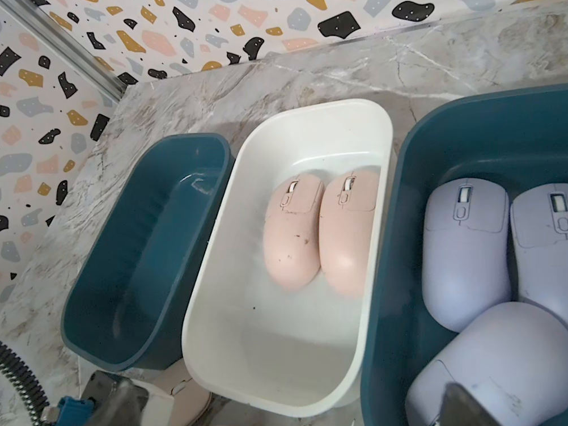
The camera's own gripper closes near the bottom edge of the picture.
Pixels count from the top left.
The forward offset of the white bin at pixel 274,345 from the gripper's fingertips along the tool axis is 18.5 cm.
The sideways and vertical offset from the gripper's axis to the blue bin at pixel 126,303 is 20.2 cm to the left and 23.3 cm down.
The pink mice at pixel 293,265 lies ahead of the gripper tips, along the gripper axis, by 21.6 cm.
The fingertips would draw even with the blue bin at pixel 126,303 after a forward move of 29.1 cm.
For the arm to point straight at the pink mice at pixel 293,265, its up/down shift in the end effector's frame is 12.3 cm down.
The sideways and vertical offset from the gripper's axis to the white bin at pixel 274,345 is 1.7 cm to the left and 18.2 cm down.
